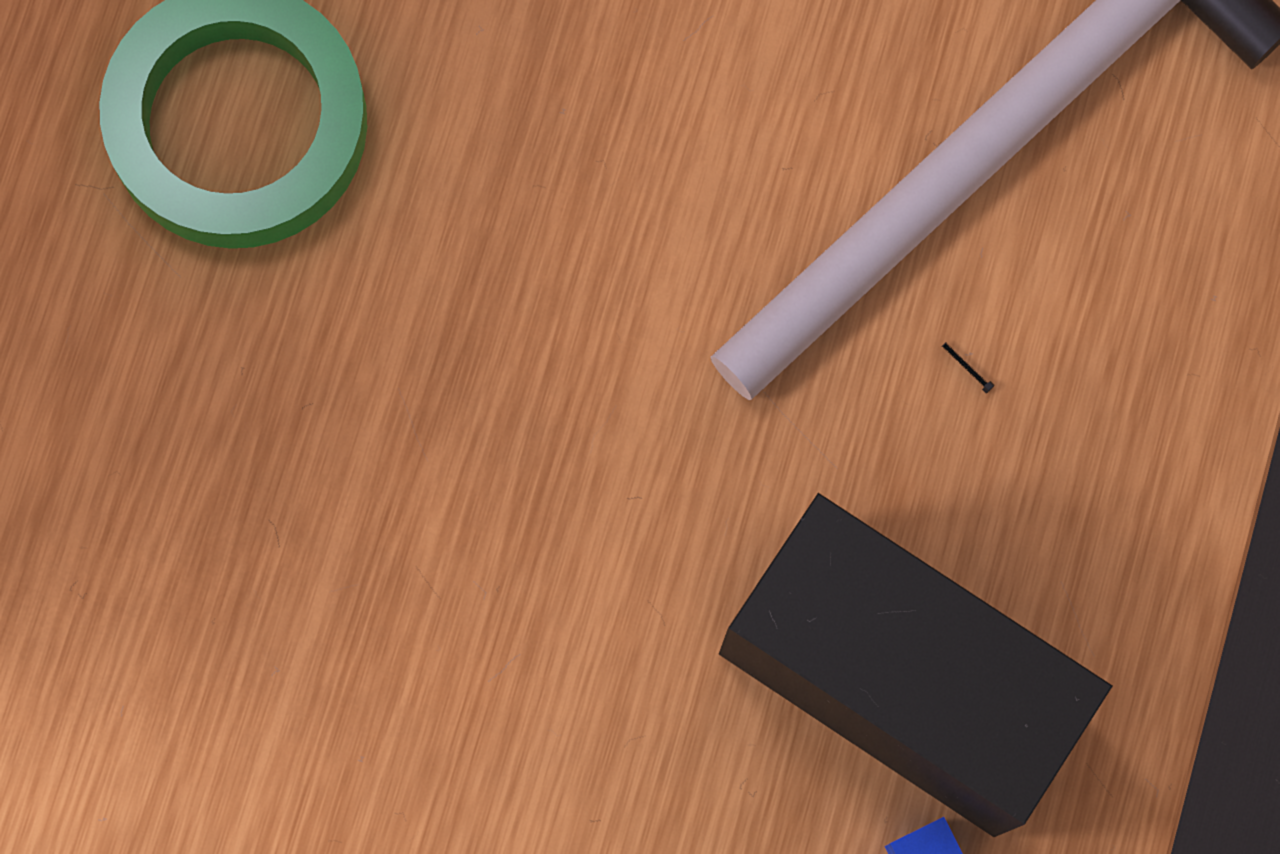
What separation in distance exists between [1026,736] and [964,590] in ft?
0.200

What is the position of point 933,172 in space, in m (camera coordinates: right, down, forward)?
(0.124, -0.107, 1.238)

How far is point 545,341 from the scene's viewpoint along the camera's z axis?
1.247 metres

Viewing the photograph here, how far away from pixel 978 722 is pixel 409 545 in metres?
0.256

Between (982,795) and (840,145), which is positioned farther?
(840,145)

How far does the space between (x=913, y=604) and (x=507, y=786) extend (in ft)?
0.634

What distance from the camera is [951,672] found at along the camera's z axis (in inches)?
44.59

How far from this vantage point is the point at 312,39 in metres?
1.246

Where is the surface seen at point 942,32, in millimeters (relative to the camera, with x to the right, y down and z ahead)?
(131, -171, 1276)

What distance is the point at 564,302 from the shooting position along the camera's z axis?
4.102ft

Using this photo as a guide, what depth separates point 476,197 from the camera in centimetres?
125.9

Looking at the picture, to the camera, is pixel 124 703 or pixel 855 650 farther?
pixel 124 703

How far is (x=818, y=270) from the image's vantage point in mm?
1231

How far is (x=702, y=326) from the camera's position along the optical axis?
1.249m

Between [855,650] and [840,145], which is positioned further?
[840,145]

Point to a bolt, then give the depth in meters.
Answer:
(969, 369), 1.244 meters

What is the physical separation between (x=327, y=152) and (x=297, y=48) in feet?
0.159

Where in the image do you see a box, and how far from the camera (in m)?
(913, 668), 1.133 m

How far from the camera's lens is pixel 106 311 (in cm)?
124.6
